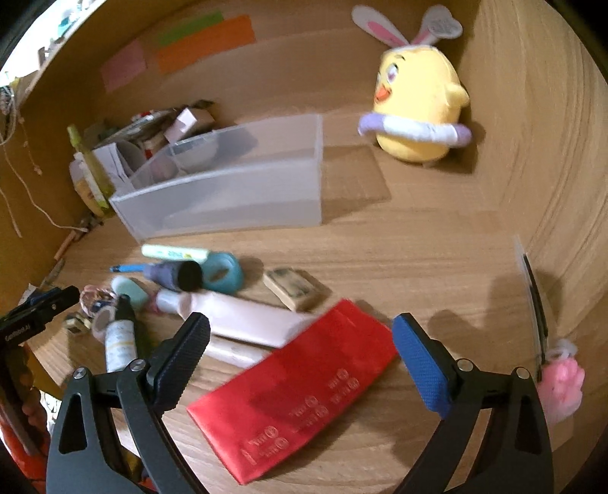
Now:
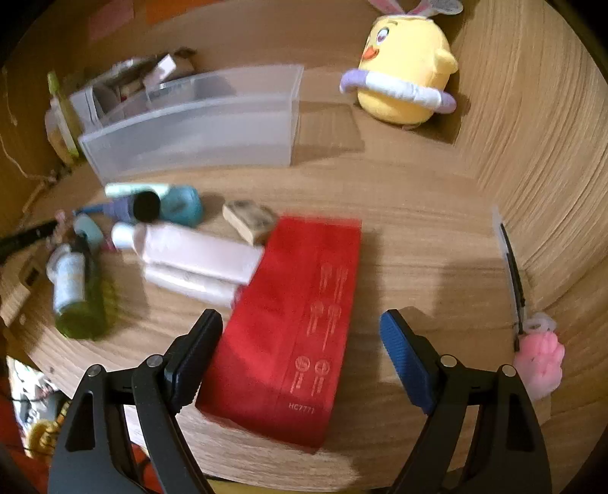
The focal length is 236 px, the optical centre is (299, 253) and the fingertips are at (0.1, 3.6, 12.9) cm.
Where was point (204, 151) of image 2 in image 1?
[236, 212]
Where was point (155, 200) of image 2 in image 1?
[197, 269]
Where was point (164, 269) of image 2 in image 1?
[212, 338]
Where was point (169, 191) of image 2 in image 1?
[208, 257]
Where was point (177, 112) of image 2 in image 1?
[206, 178]
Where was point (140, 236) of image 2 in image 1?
[186, 303]
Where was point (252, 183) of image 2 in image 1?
[287, 245]
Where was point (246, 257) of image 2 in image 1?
[290, 324]
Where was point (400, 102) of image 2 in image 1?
[419, 144]
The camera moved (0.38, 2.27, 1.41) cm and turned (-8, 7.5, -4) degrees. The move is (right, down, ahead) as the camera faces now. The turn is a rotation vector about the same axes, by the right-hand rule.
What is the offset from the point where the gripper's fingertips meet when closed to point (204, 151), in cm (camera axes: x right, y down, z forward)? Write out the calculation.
Match in image 1: (236, 212)
Lens distortion: too large to triangulate
Depth by eye ≈ 19.9 cm
Right of the camera ≈ -9.1 cm
Down from the camera ≈ -9.8 cm
From the fingertips = (right, down, depth) − fingertips = (-9.1, -9.8, 19.9) − (0.1, 3.6, 12.9) = (-9.2, -13.4, 7.0) cm
If I closed now, would that point be between the fingertips? no
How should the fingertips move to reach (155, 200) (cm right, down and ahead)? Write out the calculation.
Match in image 1: (197, 269)
Lens distortion: too large to triangulate
Depth by eye ≈ 14.8 cm
Right of the camera ≈ -10.6 cm
Down from the camera ≈ -3.9 cm
From the fingertips = (right, down, depth) − fingertips = (-10.6, -3.9, 14.8) − (0.1, 3.6, 12.9) = (-10.7, -7.5, 1.9) cm
If I closed now, would that point be between the fingertips? no
